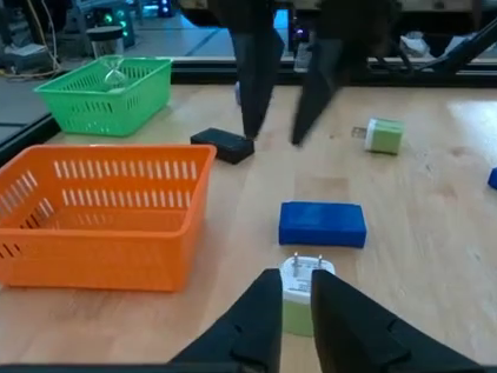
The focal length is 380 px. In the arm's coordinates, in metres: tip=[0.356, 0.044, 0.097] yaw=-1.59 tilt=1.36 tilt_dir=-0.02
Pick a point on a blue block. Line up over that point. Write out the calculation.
Blue block: pixel (323, 224)
Where the gripper would land: below the image
Offset right in the image ≈ 0.034 m
Offset up in the image ≈ 0.148 m
Image right, in the arm's axes = (cos(yaw), sin(yaw)) = (cos(-1.59), sin(-1.59)) = (-0.019, -1.000)
Image up, in the arm's axes = (-sin(yaw), cos(yaw)) = (1.000, -0.019)
Move = offset right · image right + offset up · image up = 0.034 · (-0.019, -1.000) + 0.148 · (1.000, -0.019) = (0.147, -0.037) m
Goal = tip + move = (0.356, 0.044) + (0.147, -0.037) = (0.503, 0.007) m
Length of the move = √(0.147² + (-0.037)²) = 0.152 m
Lined up before the move (within 0.02 m)? 0.152 ≥ 0.02, so no
